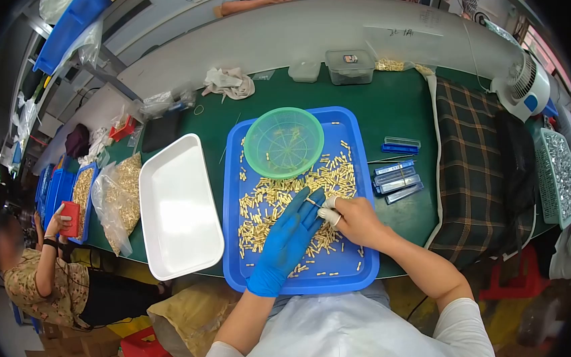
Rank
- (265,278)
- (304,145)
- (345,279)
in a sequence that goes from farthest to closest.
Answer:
(304,145) → (345,279) → (265,278)

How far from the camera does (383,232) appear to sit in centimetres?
29.5

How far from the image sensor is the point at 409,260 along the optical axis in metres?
0.287

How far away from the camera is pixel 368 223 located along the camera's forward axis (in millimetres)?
292

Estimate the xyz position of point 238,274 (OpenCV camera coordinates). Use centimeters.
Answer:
(-9.6, 19.8, 38.5)

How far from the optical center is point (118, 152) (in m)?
0.680

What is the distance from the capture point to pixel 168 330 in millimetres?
682

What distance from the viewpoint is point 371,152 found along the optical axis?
44.0 cm

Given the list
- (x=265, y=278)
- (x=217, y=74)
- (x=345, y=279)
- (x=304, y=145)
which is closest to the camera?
(x=265, y=278)

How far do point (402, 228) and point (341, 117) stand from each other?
11.08 inches

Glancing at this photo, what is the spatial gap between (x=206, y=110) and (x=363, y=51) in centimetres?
49.7

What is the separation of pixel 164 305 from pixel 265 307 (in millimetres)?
646

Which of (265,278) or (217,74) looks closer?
(265,278)

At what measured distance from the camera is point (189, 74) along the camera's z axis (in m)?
0.550

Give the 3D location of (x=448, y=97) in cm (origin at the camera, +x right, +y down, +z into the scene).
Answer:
(41.6, -21.5, 37.0)

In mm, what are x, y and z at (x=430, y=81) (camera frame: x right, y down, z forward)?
(383, -264, 399)

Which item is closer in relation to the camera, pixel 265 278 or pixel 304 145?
pixel 265 278

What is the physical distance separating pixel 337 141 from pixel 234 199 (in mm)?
261

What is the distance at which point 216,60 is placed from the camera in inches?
21.47

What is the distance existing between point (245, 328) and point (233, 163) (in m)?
0.352

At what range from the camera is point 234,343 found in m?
0.280

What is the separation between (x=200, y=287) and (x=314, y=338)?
0.820m
